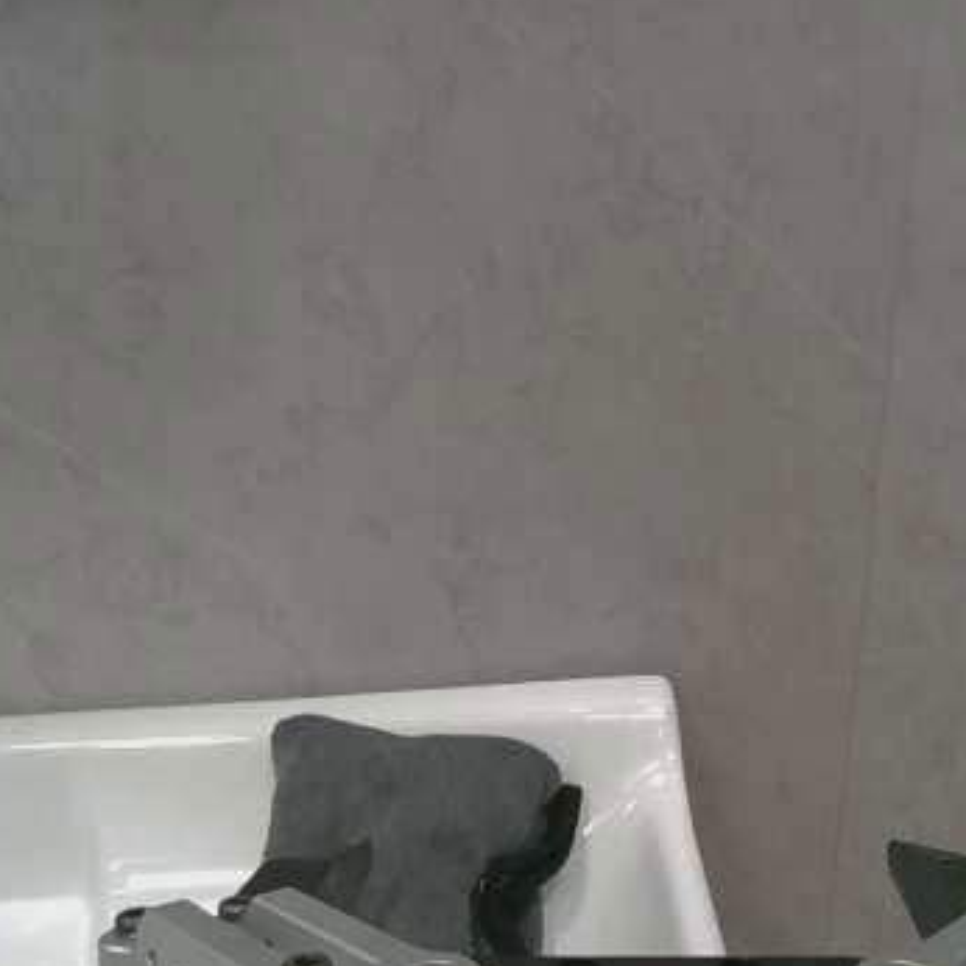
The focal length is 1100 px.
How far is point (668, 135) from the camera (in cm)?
35.2
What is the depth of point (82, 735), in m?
0.41
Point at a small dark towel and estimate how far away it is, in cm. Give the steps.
Position in the image: (434, 838)
Endpoints: (275, 804), (563, 862)
Apparent size = sqrt((563 - 275)**2 + (862 - 804)**2) = 294 px
True size ~ 10.2 cm
Distance = focal length * true size / apparent size = 1100 * 10.2 / 294 = 38.2 cm
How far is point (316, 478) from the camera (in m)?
0.39
